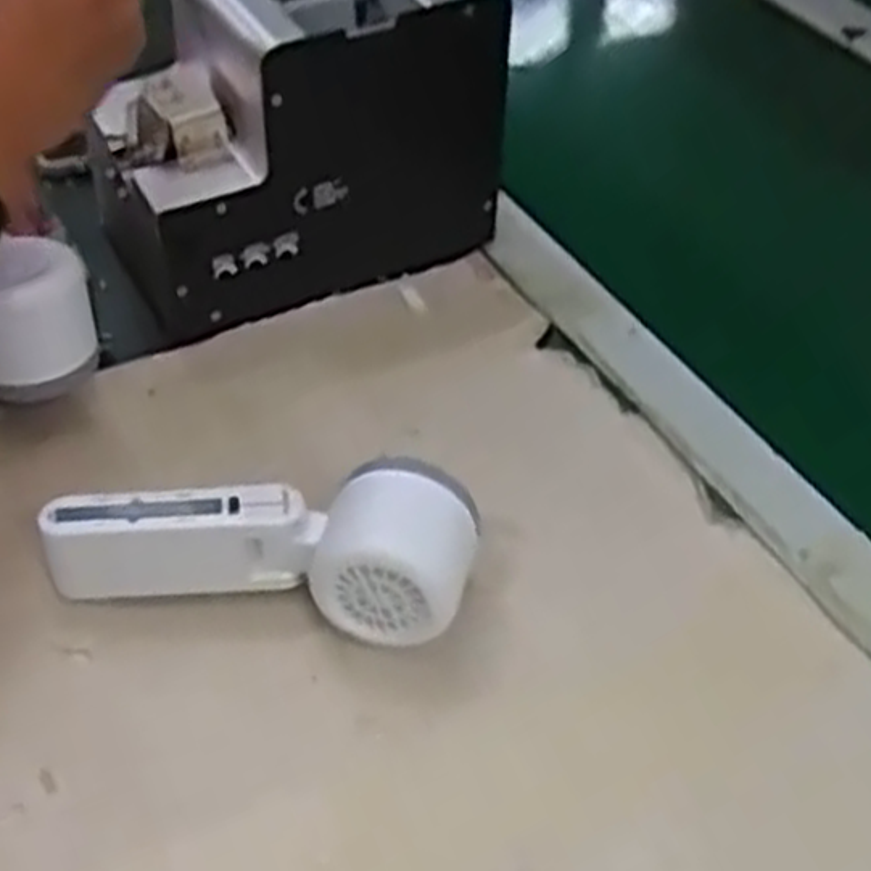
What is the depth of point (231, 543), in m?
0.480
